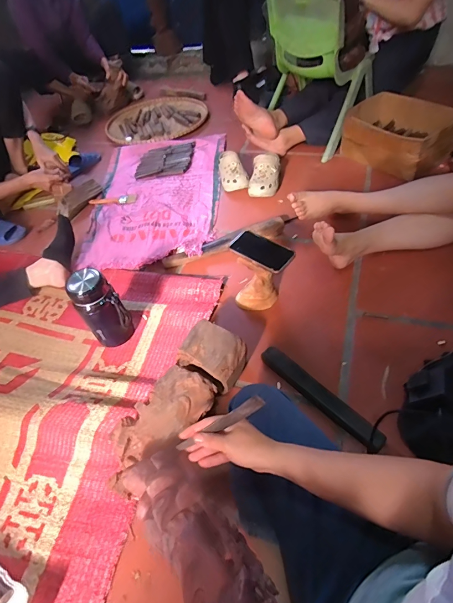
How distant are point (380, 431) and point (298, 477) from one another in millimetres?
318

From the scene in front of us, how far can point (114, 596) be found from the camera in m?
0.583

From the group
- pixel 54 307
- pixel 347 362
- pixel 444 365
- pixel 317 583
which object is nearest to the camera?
pixel 317 583

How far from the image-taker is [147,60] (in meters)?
2.120

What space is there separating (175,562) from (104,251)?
89.6 centimetres

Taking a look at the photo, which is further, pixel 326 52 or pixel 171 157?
pixel 171 157

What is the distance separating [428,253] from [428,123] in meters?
0.591

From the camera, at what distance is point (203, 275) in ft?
3.350

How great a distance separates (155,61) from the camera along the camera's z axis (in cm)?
204.2

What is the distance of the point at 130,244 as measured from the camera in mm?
1131

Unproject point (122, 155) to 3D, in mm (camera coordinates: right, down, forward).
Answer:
(-451, -637, 1499)

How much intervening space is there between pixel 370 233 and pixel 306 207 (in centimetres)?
20.0

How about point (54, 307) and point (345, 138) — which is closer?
point (54, 307)

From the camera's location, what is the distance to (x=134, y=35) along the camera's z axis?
82.46 inches

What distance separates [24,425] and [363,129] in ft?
4.188

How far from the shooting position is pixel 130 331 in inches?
36.31

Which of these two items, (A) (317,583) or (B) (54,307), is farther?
(B) (54,307)

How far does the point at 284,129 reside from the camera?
130.4 cm

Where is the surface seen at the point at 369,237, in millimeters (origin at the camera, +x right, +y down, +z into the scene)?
(415, -188, 1003)

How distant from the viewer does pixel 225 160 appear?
125.6 cm

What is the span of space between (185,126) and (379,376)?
4.447 ft

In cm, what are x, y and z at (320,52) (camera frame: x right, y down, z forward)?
(30.5, -81.0, 111.9)

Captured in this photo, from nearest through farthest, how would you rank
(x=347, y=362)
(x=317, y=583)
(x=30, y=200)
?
(x=317, y=583)
(x=347, y=362)
(x=30, y=200)
